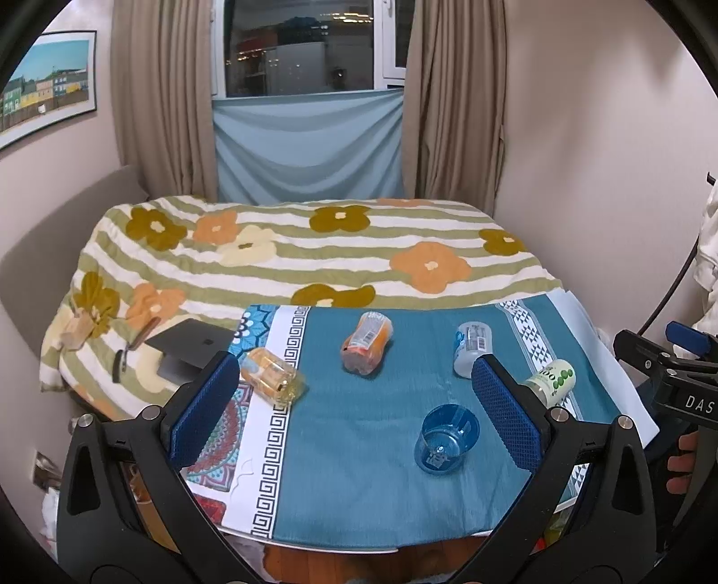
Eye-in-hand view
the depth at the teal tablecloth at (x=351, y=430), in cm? 32.9 centimetres, roughly.
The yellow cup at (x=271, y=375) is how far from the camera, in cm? Looks like 33.6 centimetres.
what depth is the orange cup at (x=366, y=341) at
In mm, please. Estimated at 384 millimetres.
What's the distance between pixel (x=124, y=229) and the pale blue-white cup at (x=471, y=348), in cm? 128.1 centimetres or so.
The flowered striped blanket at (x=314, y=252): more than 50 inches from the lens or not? nope
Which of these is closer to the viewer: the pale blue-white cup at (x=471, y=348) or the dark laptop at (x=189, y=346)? It looks like the pale blue-white cup is nearer.
